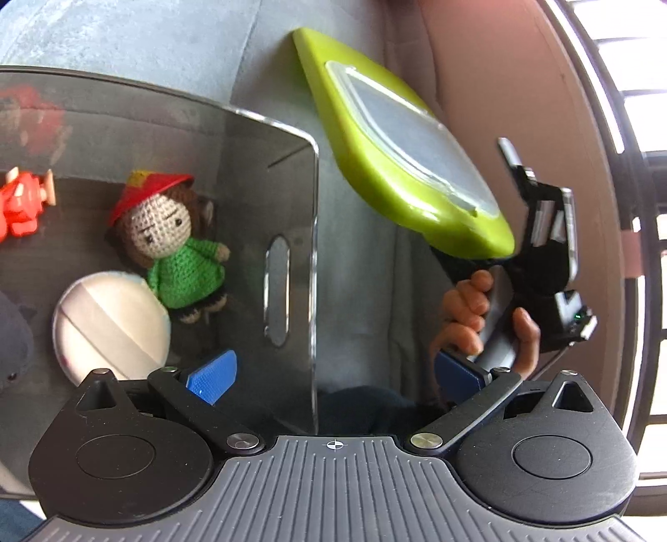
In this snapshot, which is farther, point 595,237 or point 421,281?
point 421,281

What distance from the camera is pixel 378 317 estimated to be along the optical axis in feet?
1.361

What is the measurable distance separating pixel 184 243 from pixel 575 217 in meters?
0.484

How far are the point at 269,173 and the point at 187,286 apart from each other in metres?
0.111

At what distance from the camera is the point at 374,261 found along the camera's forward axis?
0.411 meters

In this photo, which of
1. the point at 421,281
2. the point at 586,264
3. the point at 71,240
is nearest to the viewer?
the point at 71,240

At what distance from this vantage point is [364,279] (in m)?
0.394

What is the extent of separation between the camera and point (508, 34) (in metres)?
0.372

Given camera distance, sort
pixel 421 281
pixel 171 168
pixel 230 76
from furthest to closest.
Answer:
1. pixel 421 281
2. pixel 230 76
3. pixel 171 168

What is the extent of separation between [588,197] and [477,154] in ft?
0.664

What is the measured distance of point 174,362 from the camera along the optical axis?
0.815ft

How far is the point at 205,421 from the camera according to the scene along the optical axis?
68 mm

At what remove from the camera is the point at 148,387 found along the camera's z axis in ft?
0.267

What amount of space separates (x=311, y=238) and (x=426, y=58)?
518 millimetres

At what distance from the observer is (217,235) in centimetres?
27.5

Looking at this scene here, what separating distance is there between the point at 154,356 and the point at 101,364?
4.5 centimetres

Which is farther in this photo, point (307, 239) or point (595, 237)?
point (595, 237)

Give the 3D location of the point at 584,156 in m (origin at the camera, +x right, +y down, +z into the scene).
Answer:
(0.369, -0.175, 0.322)

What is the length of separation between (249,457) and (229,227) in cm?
23.6

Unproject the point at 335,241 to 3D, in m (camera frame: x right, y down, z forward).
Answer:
(0.003, -0.039, 0.360)

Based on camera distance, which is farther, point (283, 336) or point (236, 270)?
point (236, 270)

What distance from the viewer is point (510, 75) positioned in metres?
0.390

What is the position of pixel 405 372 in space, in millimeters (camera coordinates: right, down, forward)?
(113, 151, 462)
